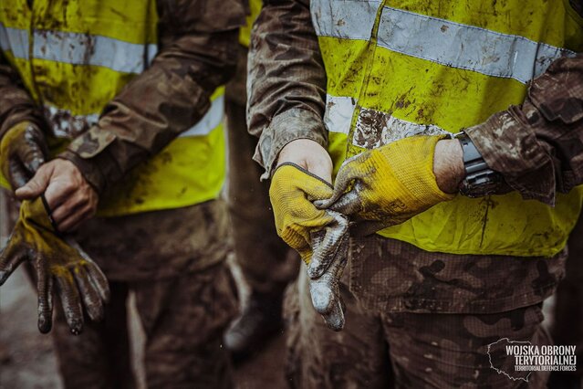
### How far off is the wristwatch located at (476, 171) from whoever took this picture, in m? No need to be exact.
I'd estimate 1.04 m.

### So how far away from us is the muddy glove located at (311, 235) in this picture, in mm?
About 1099 mm from the camera.

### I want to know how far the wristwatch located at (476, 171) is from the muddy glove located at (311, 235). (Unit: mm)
They're about 210 mm apart.

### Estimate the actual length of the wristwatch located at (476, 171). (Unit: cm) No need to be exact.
That's around 8 cm.

